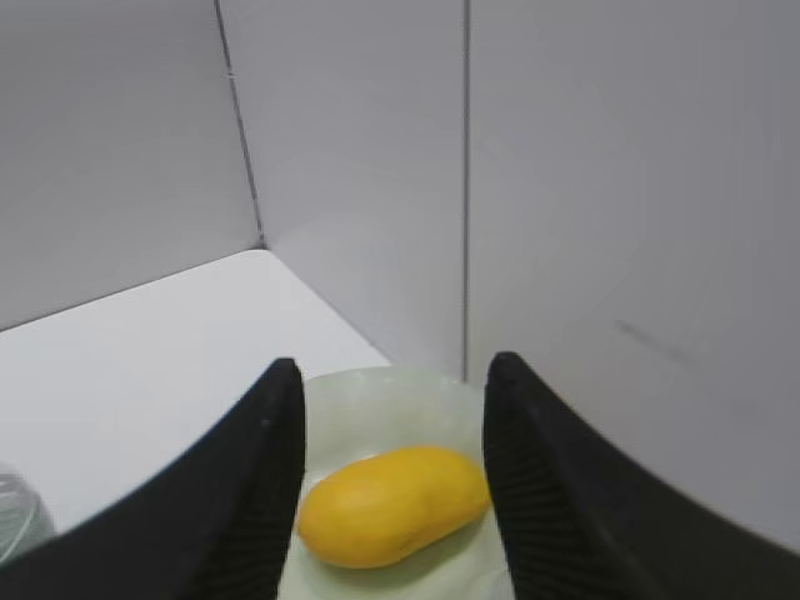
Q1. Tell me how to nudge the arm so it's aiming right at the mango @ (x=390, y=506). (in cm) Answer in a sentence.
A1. Move the gripper 0.1 centimeters to the left and 20.3 centimeters down.

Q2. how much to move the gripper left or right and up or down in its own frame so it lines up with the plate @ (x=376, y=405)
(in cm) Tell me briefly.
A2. Shift 1.1 centimeters to the left and 20.9 centimeters down.

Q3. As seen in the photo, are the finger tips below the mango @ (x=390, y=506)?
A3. No.

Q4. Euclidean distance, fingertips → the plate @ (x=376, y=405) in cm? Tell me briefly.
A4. Around 35.3 centimeters, I'd say.

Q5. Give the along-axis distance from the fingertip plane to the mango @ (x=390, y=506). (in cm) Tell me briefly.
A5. That'd be 17.7 centimeters.

